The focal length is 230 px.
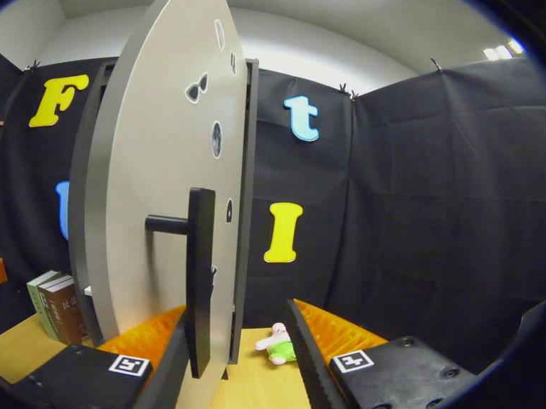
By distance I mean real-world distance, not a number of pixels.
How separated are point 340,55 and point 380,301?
5.475 feet

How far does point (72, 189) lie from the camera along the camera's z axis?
0.323 m

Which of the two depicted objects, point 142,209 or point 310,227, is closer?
point 142,209

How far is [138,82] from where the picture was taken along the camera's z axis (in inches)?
3.80

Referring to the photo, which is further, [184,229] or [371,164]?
[371,164]

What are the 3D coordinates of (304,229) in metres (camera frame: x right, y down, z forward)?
(0.144, 0.128, 1.027)

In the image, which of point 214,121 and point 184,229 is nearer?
point 184,229

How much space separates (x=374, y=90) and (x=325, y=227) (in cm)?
87.1

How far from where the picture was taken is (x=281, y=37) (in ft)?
3.514

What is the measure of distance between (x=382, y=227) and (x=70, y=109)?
151.2 centimetres

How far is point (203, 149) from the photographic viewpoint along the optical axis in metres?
0.214

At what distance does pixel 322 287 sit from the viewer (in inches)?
42.74

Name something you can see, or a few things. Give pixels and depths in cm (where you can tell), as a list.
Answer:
- black bar handle [200, 274]
- door [150, 175]: 12.5 cm

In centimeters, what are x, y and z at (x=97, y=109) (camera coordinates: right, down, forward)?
(-37.6, -24.1, 34.9)

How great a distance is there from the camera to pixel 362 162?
3.489 ft

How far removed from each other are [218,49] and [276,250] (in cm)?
88.2

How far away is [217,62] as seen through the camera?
230 millimetres

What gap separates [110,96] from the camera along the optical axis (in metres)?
0.087
